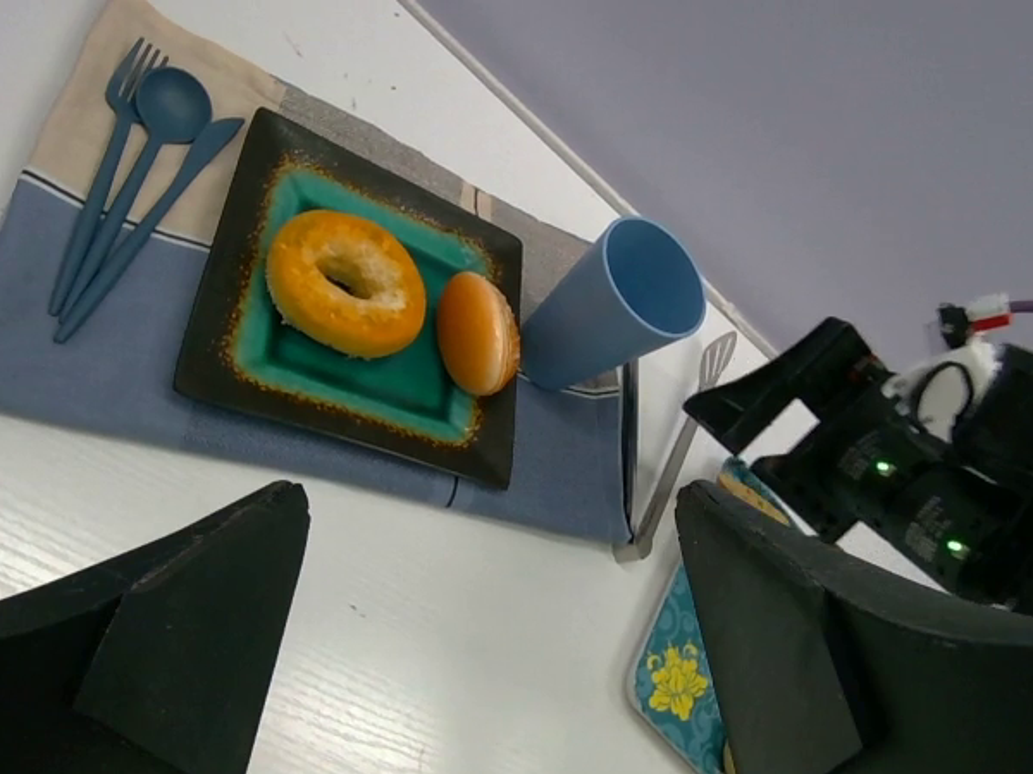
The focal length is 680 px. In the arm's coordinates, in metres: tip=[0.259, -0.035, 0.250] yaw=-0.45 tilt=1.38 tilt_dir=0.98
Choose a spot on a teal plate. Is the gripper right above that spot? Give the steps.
Teal plate: pixel (341, 413)
Going straight down, the gripper lands at: (213, 631)
Offset right in the picture ≈ 0.044 m
Offset up in the picture ≈ 0.123 m
Picture right, in the arm's axes = (cos(yaw), sin(yaw)) = (cos(-0.45), sin(-0.45)) = (0.900, -0.435)
Picture up, in the arm's axes = (-sin(yaw), cos(yaw)) = (0.435, 0.900)
Move = offset right · picture right + offset up · picture up = 0.044 · (0.900, -0.435) + 0.123 · (0.435, 0.900) = (0.093, 0.092) m
Goal = tip + move = (0.259, -0.035) + (0.093, 0.092) = (0.352, 0.057) m
Distance to move = √(0.093² + 0.092²) = 0.131 m
Lined up (within 0.02 m)? 0.131 ≥ 0.02, so no
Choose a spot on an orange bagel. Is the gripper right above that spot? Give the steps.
Orange bagel: pixel (345, 282)
Going straight down, the gripper lands at: (213, 631)
Offset right in the picture ≈ 0.030 m
Offset up in the picture ≈ 0.201 m
Picture right, in the arm's axes = (cos(yaw), sin(yaw)) = (cos(-0.45), sin(-0.45)) = (0.900, -0.435)
Picture up, in the arm's axes = (-sin(yaw), cos(yaw)) = (0.435, 0.900)
Move = offset right · picture right + offset up · picture up = 0.030 · (0.900, -0.435) + 0.201 · (0.435, 0.900) = (0.114, 0.168) m
Goal = tip + move = (0.259, -0.035) + (0.114, 0.168) = (0.373, 0.133) m
Distance to move = √(0.114² + 0.168²) = 0.203 m
Lined up (within 0.02 m)? 0.203 ≥ 0.02, so no
